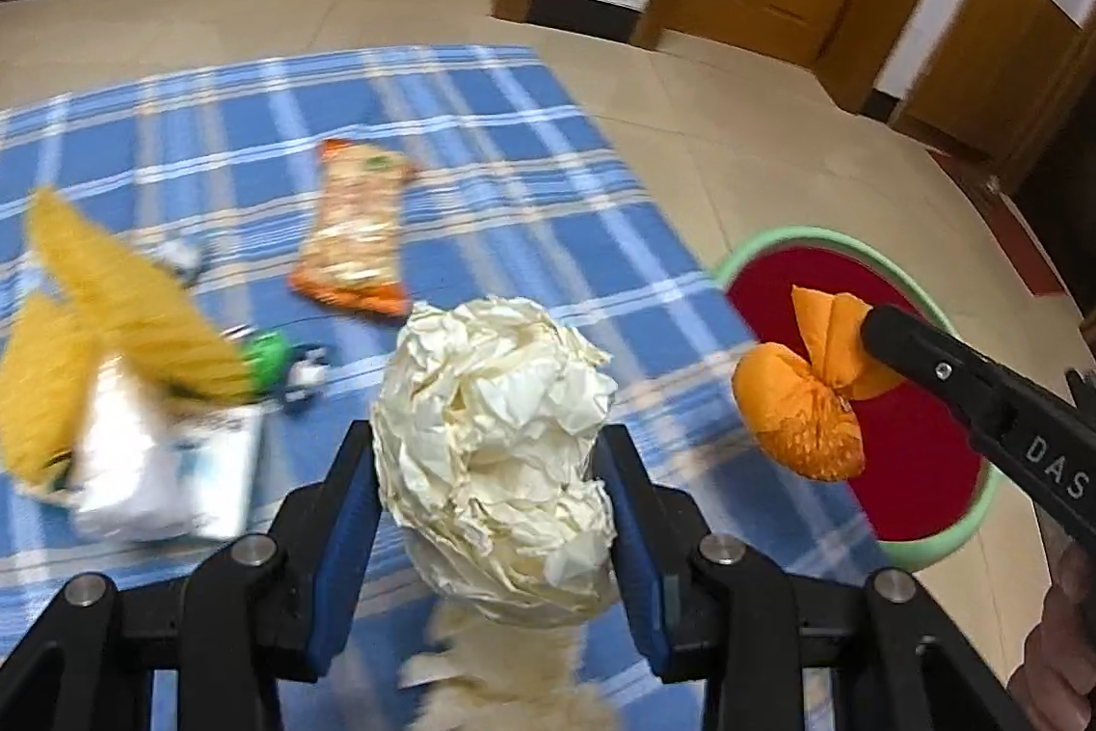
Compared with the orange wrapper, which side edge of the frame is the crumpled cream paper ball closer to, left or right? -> left
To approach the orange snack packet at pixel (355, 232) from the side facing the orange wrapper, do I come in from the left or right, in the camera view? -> right
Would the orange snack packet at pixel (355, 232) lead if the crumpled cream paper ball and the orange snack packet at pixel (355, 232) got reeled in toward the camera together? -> no
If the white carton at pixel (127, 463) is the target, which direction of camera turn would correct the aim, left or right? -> left
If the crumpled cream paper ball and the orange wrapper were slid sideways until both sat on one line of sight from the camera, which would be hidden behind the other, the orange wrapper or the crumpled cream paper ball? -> the orange wrapper
